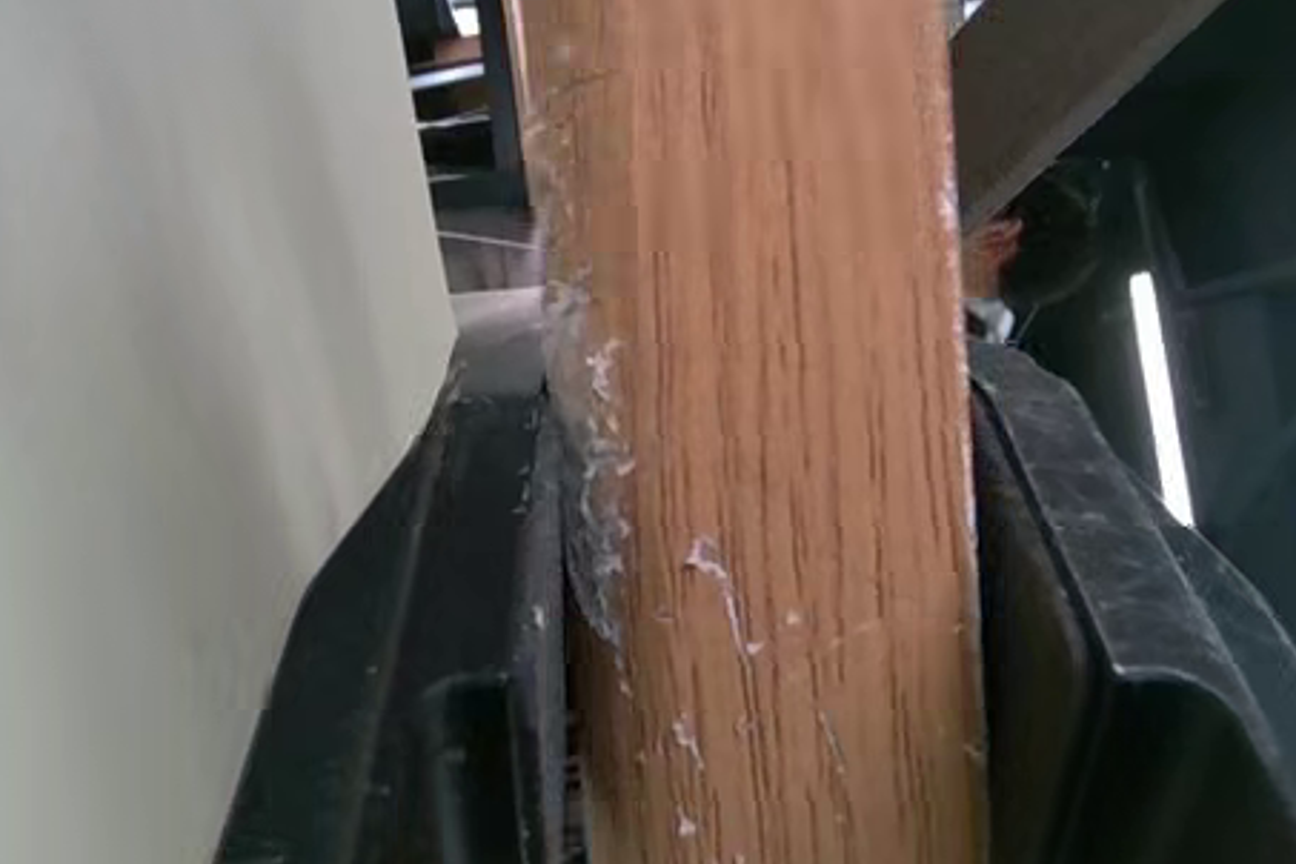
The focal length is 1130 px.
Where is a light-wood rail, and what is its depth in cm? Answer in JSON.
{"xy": [753, 330], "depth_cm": 6.6}
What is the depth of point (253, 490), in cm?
24.4
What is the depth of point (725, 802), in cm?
6.7
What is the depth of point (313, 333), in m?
0.306
